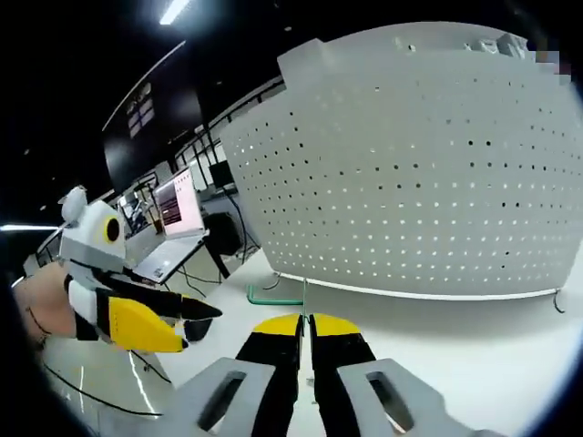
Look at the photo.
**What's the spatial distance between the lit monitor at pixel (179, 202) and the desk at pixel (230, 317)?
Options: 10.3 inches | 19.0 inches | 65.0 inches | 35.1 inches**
19.0 inches

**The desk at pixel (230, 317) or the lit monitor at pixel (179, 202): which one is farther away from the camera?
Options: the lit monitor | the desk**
the lit monitor

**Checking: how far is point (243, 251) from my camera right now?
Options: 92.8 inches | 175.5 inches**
92.8 inches

